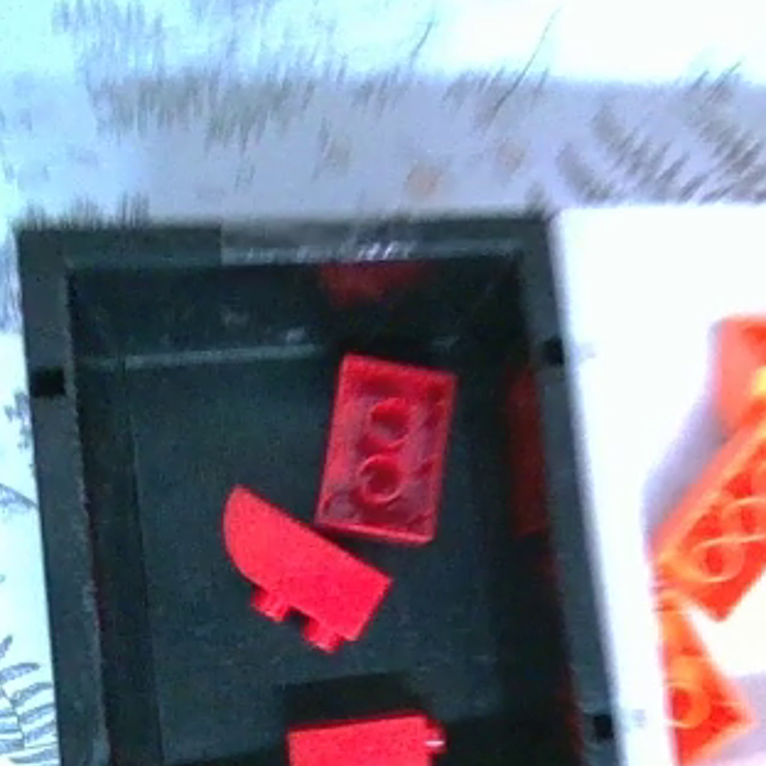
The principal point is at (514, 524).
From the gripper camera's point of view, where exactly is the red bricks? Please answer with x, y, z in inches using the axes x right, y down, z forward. (-1.4, -0.9, 10.7)
